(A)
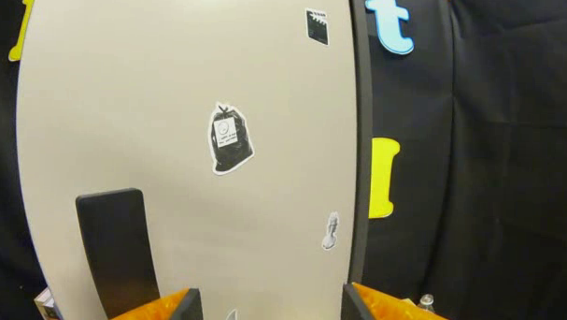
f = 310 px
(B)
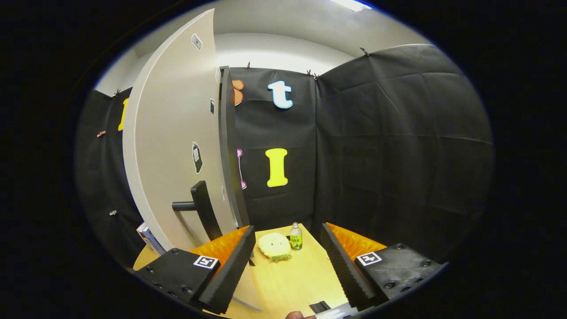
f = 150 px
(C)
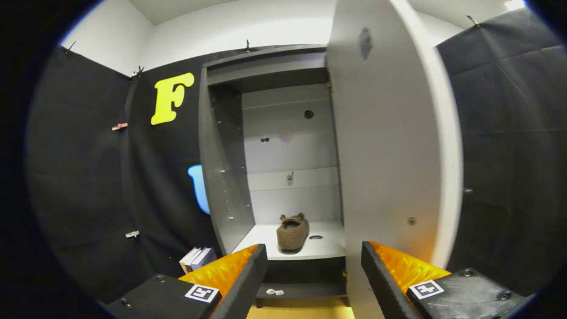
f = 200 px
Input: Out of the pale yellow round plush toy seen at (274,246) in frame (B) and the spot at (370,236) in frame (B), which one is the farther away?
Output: the spot at (370,236) in frame (B)
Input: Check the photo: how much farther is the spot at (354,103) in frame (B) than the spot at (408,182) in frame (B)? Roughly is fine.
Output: roughly 21 cm
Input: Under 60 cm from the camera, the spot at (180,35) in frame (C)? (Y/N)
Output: N
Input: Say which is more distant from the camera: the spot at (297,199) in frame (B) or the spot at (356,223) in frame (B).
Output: the spot at (297,199) in frame (B)
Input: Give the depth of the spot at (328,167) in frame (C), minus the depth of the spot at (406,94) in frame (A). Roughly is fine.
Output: -24 cm
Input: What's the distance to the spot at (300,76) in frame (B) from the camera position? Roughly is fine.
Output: roughly 96 cm
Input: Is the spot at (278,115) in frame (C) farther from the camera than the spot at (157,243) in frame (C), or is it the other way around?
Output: the spot at (157,243) in frame (C)
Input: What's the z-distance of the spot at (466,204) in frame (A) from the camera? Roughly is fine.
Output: roughly 97 cm
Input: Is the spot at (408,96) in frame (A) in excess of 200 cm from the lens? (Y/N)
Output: N
